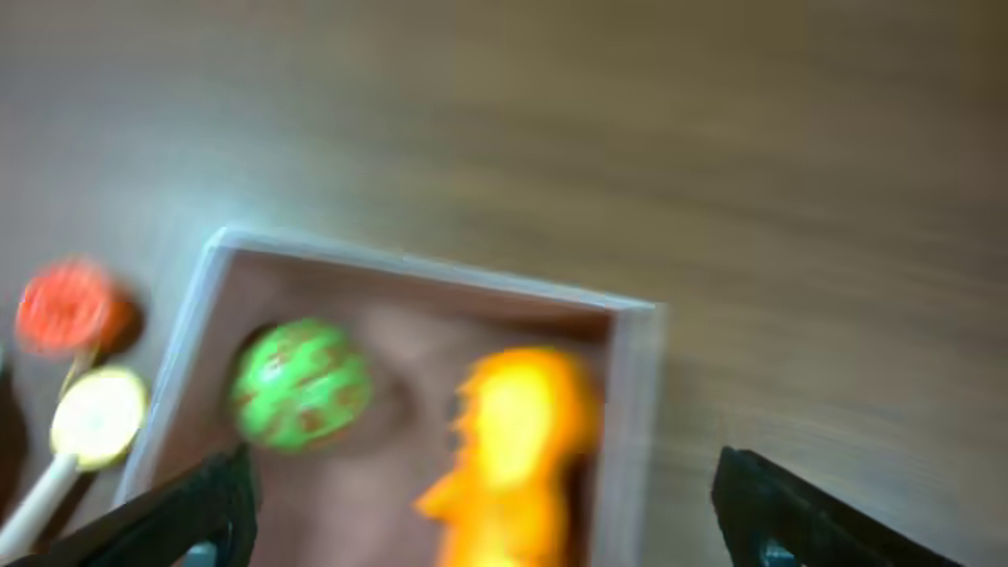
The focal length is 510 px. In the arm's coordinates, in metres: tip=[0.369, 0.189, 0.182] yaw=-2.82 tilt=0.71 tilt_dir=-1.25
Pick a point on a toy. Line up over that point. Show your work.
Toy: at (518, 433)
Where the gripper would land: (500, 447)
Gap right in the image ~ 0.008 m
Gap up in the image ~ 0.007 m
Image right, in the arm's axes = (cos(yaw), sin(yaw)) = (cos(-2.82), sin(-2.82)) = (-0.949, -0.316)
Image up, in the arm's axes = (-sin(yaw), cos(yaw)) = (0.316, -0.949)
Move = gap right * image right + gap up * image up = 0.008 * (-0.949, -0.316) + 0.007 * (0.316, -0.949) = (-0.005, -0.009) m
New position = tip + move = (0.369, 0.189) + (-0.005, -0.009) = (0.364, 0.180) m
Length of the move = sqrt((-0.005)**2 + (-0.009)**2) = 0.010 m
Already lined up (within 0.02 m)? 0.010 < 0.02, so yes
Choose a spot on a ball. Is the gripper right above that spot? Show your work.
Ball: at (301, 383)
Where the gripper would land: (500, 447)
Gap right in the image ~ -0.094 m
Gap up in the image ~ 0.028 m
Image right, in the arm's axes = (cos(yaw), sin(yaw)) = (cos(-2.82), sin(-2.82)) = (-0.949, -0.316)
Image up, in the arm's axes = (-sin(yaw), cos(yaw)) = (0.316, -0.949)
Move = gap right * image right + gap up * image up = -0.094 * (-0.949, -0.316) + 0.028 * (0.316, -0.949) = (0.098, 0.003) m
New position = tip + move = (0.369, 0.189) + (0.098, 0.003) = (0.467, 0.192) m
Length of the move = sqrt(0.098**2 + 0.003**2) = 0.098 m
Lined up (within 0.02 m)? 0.098 >= 0.02, so no
